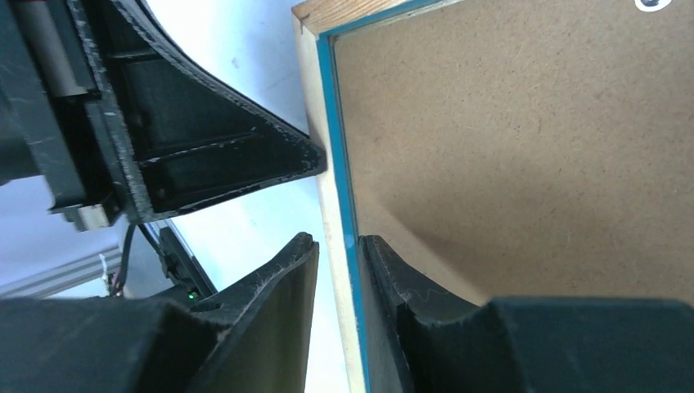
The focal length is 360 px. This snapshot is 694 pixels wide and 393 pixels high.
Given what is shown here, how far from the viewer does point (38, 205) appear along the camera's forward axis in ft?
1.689

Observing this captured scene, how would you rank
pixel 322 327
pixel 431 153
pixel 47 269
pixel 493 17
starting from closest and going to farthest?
pixel 493 17 < pixel 431 153 < pixel 322 327 < pixel 47 269

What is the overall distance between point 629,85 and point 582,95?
0.42 inches

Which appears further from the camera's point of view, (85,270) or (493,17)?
(85,270)

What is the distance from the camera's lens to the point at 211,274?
14.79 inches

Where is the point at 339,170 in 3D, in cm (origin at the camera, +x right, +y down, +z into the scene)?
(-0.2, -1.2, 17.2)

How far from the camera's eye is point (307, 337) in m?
0.121

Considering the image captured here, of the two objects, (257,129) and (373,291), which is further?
(257,129)

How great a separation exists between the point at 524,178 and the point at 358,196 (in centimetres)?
7.9

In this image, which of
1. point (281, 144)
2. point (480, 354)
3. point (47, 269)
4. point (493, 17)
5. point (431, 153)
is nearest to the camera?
point (480, 354)

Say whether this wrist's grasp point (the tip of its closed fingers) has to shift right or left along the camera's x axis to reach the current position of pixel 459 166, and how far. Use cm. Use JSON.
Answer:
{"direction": "right", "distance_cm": 4.6}

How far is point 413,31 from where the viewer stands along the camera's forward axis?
0.129 meters

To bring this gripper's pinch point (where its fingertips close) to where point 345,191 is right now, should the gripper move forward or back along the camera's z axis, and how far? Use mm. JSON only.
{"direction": "forward", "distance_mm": 25}

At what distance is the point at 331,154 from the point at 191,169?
6.2 centimetres

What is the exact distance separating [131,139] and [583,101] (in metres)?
0.150

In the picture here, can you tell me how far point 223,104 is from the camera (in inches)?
5.74

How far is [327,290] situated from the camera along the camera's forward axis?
23.3cm

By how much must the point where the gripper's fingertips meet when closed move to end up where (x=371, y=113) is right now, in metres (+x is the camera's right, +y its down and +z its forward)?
(0.015, -0.054, 0.005)

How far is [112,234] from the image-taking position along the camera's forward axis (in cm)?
60.4

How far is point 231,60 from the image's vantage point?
239mm

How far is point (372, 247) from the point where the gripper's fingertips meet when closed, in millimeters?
30

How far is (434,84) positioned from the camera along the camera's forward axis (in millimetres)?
130

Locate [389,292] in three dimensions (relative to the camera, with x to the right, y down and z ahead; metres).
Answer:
(0.011, 0.023, 0.083)

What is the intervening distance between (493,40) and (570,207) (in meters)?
0.058

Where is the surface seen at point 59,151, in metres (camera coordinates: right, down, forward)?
(-0.094, -0.015, 0.115)

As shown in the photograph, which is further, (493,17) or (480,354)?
(493,17)
